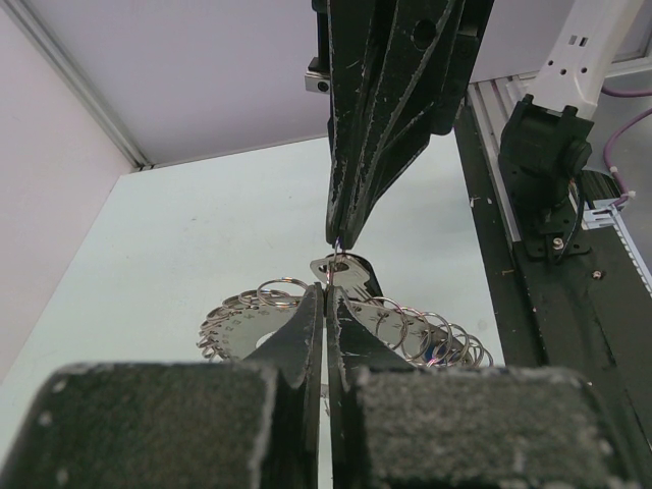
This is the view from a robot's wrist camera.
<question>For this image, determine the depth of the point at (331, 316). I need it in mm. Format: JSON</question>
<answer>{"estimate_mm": 113}</answer>
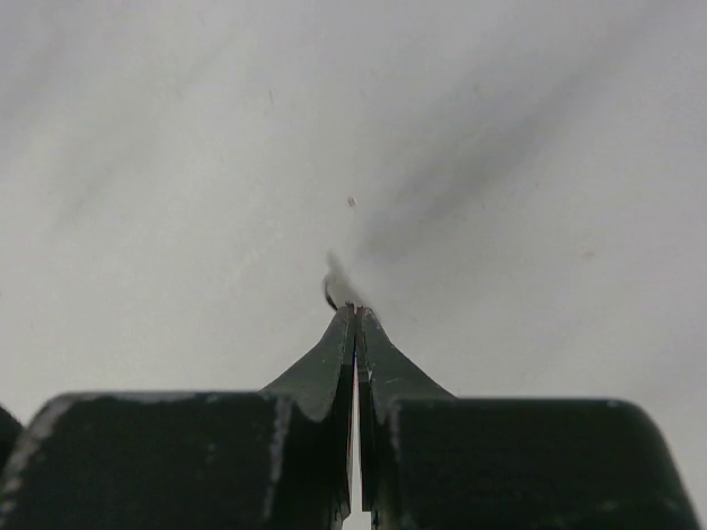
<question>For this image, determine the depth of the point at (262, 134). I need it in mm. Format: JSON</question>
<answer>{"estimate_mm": 239}</answer>
